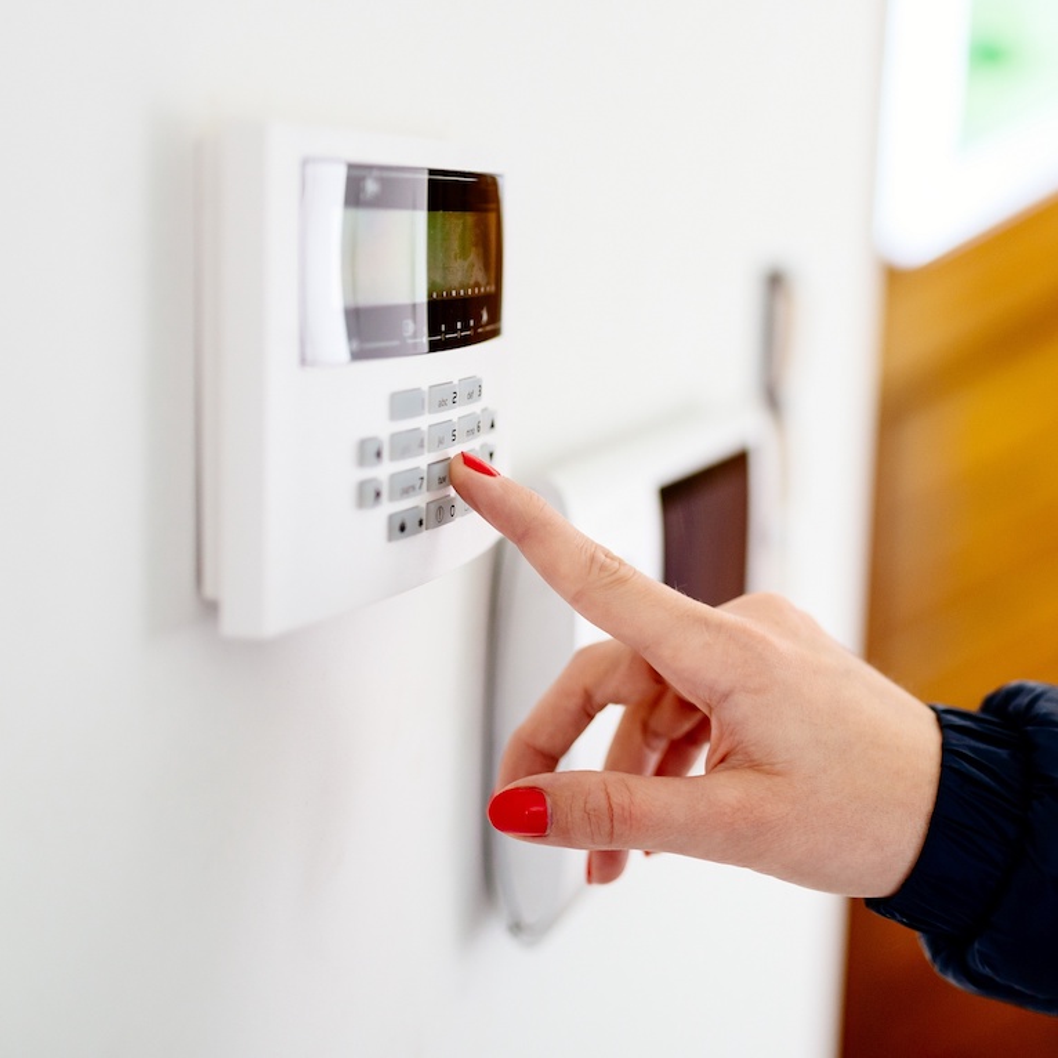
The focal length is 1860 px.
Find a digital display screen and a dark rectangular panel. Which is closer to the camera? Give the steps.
Digital display screen: pixel (420, 260), depth ≈ 52.7 cm
Dark rectangular panel: pixel (707, 532), depth ≈ 83.9 cm
Depths: 52.7 < 83.9
Closer: digital display screen
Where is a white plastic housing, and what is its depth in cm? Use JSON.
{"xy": [303, 408], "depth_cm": 49.1}
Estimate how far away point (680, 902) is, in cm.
90.6
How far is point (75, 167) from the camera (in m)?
0.457
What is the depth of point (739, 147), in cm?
88.2
